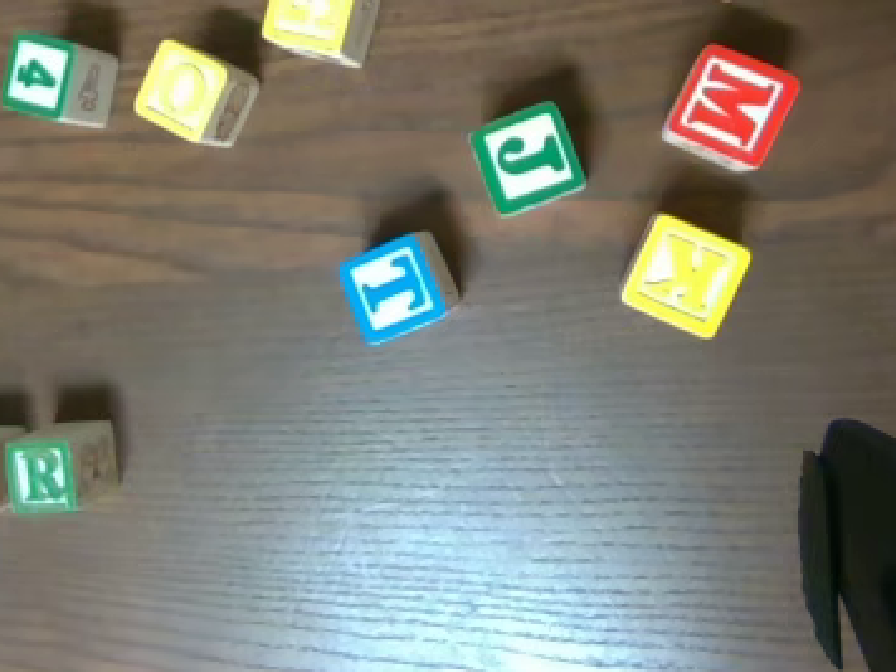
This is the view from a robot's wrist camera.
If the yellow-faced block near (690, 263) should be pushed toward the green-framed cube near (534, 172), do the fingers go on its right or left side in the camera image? Right.
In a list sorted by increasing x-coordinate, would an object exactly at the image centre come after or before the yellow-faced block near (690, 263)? Before.
